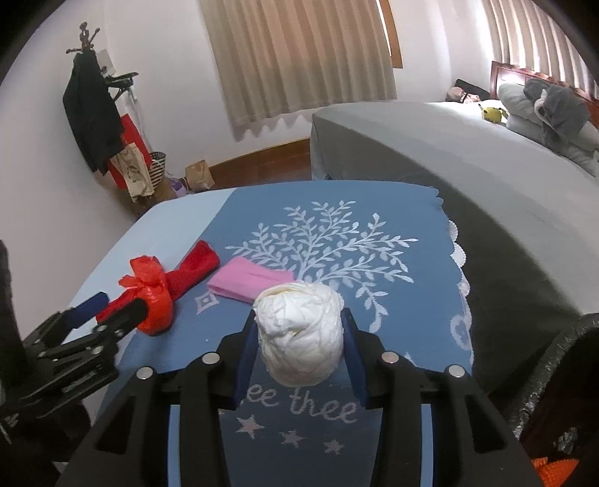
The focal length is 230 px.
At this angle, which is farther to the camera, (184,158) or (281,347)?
(184,158)

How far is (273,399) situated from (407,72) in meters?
2.680

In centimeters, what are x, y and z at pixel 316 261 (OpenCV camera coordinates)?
(1.5, 0.6, 22.4)

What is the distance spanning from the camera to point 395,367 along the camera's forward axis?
0.226 ft

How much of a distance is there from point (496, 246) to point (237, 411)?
469 mm

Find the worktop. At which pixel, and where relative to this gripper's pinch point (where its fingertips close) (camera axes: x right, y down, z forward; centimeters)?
(412, 318), offset (8.5, 1.3, 2.8)

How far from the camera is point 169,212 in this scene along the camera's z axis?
40.7 cm

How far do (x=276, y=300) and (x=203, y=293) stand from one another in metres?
0.146

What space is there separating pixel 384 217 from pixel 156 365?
28.9 centimetres

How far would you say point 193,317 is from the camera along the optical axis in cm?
20.1

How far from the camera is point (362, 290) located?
188mm

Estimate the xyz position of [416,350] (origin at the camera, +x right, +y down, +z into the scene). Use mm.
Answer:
(82, 67, 138)

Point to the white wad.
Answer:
[301,333]

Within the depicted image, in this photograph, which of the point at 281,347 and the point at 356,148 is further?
the point at 356,148

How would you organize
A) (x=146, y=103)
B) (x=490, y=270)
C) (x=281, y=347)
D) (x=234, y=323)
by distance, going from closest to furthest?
(x=281, y=347), (x=234, y=323), (x=490, y=270), (x=146, y=103)

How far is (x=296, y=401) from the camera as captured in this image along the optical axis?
0.131 meters

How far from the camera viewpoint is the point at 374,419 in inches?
4.36

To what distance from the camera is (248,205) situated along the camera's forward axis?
0.339 meters

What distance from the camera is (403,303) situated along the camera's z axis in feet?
0.555
